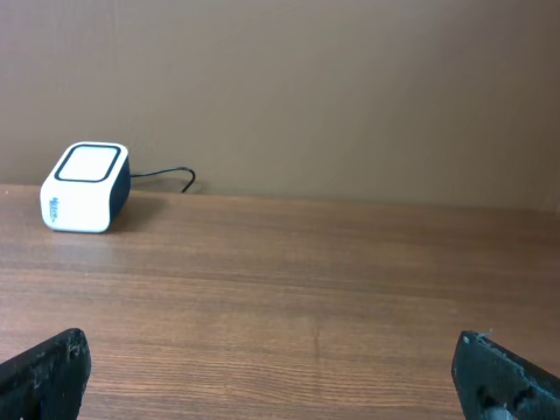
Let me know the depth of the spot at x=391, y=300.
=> 16.2 inches
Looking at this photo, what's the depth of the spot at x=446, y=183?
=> 25.1 inches
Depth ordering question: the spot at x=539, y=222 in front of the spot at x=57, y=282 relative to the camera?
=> Nope
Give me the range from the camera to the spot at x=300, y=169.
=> 24.5 inches
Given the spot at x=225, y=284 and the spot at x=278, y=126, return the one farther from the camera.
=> The spot at x=278, y=126
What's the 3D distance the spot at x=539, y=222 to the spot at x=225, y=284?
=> 20.7 inches
